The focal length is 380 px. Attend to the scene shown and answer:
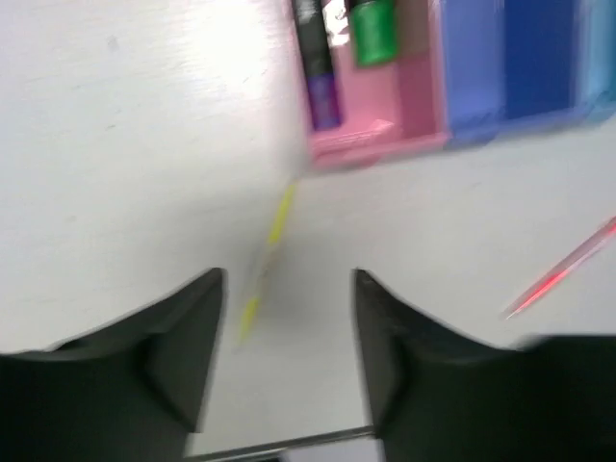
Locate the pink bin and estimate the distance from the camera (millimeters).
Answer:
(414, 96), 233 millimeters

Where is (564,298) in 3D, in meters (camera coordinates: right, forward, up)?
(0.224, 0.318, -0.055)

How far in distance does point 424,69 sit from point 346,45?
0.064 metres

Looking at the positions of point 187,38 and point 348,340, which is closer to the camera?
point 187,38

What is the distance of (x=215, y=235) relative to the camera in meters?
0.285

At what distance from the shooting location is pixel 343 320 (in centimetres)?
31.3

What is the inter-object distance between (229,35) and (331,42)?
0.067m

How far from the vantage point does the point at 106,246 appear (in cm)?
28.4

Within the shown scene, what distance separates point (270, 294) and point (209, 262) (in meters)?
0.055

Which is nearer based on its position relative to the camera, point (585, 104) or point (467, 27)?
point (585, 104)

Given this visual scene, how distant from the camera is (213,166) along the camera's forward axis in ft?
0.886

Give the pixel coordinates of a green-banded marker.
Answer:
(373, 34)

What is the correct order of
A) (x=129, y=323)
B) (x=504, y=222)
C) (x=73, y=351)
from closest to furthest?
(x=73, y=351), (x=129, y=323), (x=504, y=222)

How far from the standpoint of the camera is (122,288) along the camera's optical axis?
294 millimetres

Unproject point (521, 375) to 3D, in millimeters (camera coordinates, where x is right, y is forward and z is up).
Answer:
(29, 49, -18)

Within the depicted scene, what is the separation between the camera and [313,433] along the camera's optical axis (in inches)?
13.65

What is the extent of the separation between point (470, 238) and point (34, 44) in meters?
0.336

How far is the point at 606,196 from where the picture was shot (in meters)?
0.293

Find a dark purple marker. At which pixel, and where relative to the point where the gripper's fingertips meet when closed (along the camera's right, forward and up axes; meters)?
(322,91), offset (0.020, 0.095, 0.109)

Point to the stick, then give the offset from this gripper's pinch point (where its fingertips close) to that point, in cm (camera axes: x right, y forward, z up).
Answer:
[268,260], offset (-2.0, 14.4, -0.3)

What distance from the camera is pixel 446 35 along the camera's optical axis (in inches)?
9.83
